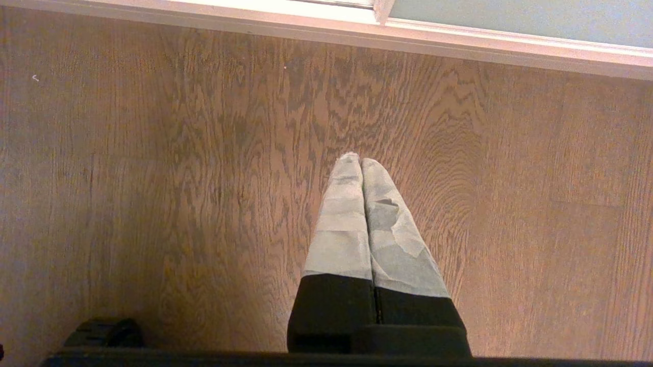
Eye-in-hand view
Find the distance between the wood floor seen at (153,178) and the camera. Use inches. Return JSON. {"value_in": 21.1}
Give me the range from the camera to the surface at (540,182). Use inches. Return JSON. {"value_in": 21.8}
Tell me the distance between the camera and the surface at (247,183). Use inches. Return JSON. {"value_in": 21.3}
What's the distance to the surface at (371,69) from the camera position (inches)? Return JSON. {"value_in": 20.8}
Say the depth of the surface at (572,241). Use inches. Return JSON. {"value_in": 22.3}
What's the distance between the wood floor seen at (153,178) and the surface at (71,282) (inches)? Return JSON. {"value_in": 9.0}
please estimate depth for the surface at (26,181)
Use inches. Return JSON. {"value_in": 21.0}
